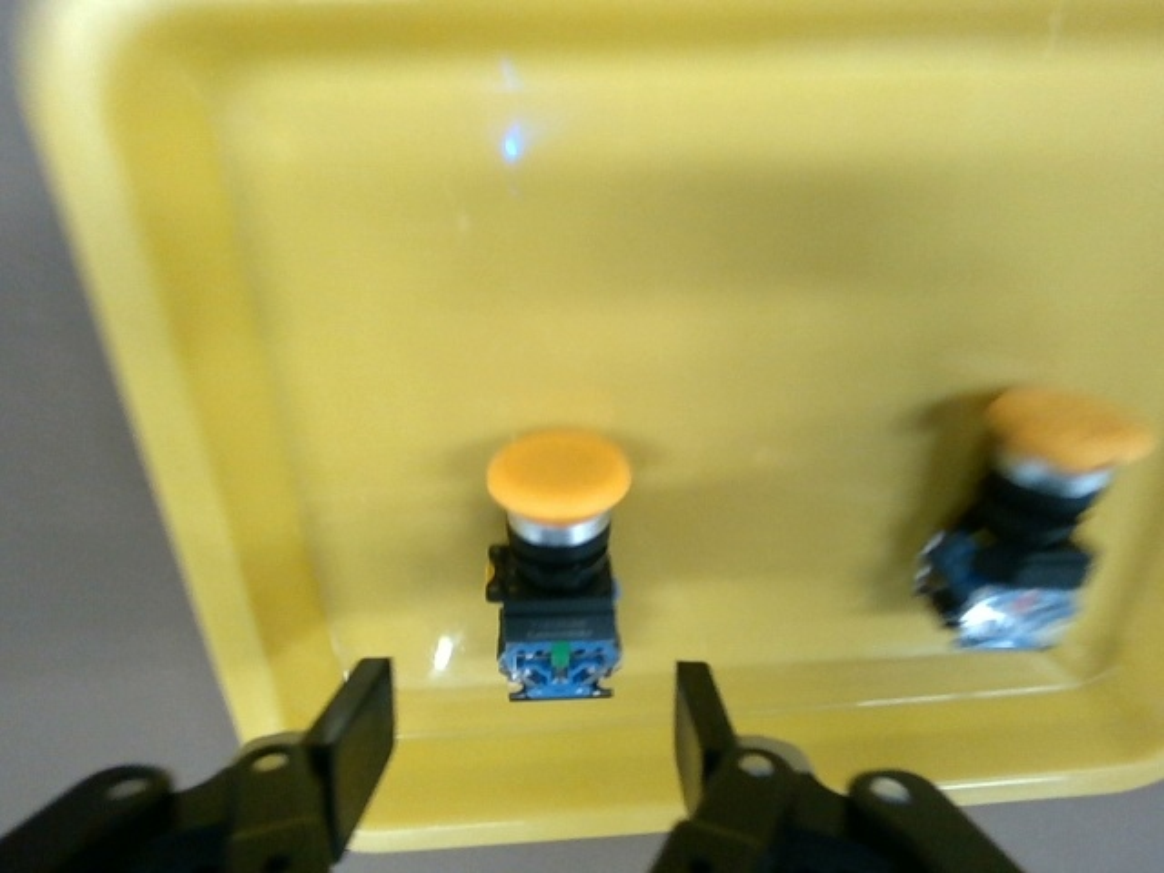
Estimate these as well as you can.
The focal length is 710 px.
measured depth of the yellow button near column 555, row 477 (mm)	186
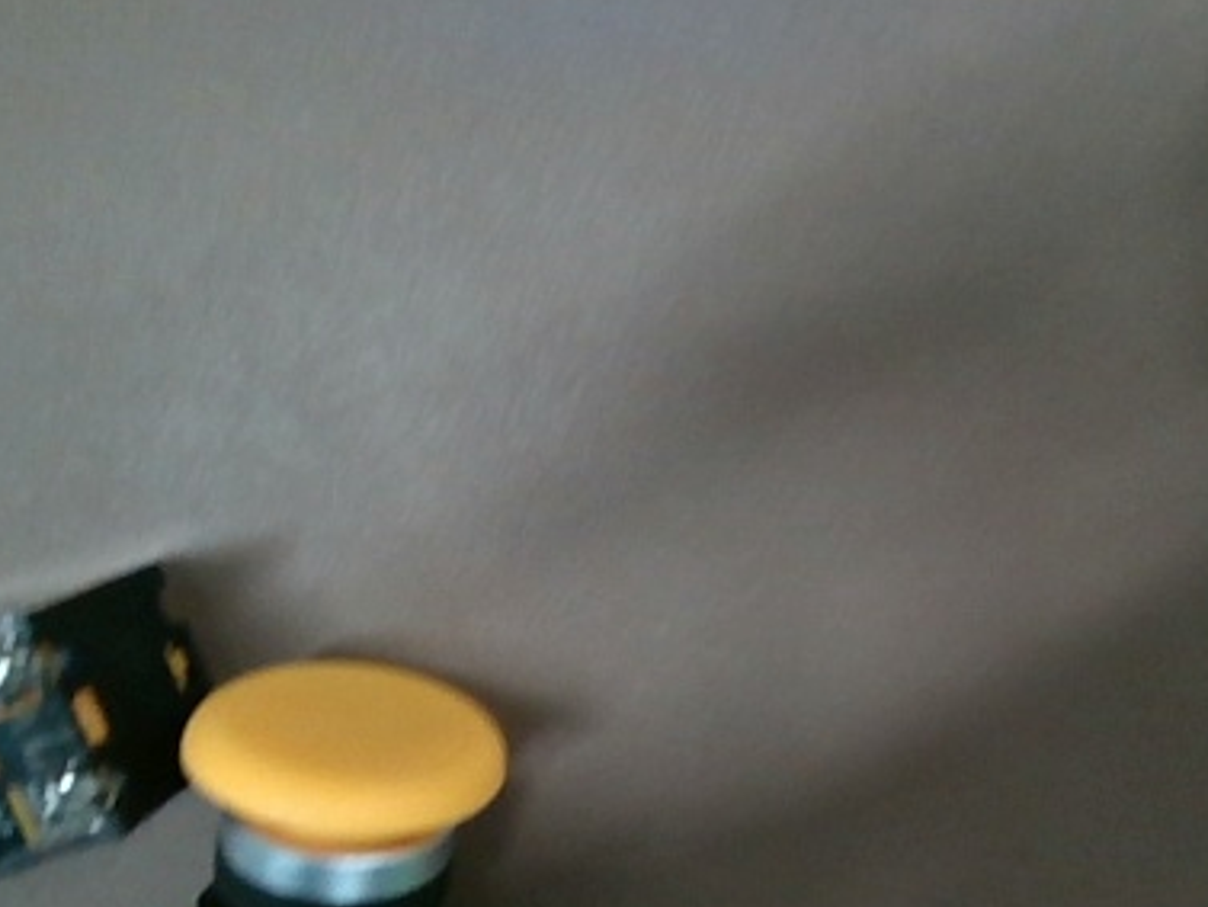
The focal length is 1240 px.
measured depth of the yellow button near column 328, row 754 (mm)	146
